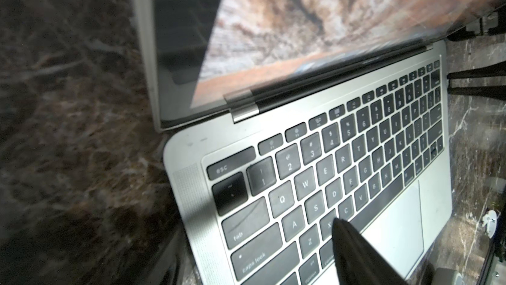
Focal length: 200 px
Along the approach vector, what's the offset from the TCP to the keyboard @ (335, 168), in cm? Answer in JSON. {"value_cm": 4.9}
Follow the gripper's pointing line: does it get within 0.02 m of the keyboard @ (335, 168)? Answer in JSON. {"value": false}
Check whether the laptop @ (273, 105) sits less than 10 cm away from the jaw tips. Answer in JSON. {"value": true}
